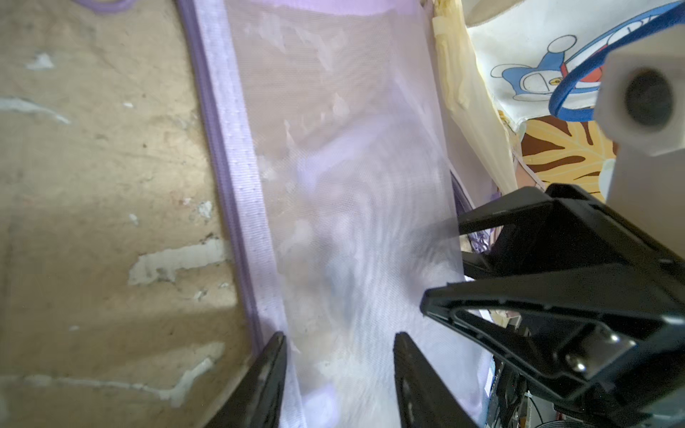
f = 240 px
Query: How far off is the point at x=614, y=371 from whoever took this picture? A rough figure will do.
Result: About 10 centimeters from the camera.
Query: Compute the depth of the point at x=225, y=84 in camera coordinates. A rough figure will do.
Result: 9 centimeters or so.
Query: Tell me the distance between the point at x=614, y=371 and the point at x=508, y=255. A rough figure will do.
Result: I'd say 6 centimeters.
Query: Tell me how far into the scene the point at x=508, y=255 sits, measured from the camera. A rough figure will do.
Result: About 15 centimeters from the camera.
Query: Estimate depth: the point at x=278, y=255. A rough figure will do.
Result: Somewhere near 11 centimeters.
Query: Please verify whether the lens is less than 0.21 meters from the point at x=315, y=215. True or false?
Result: true
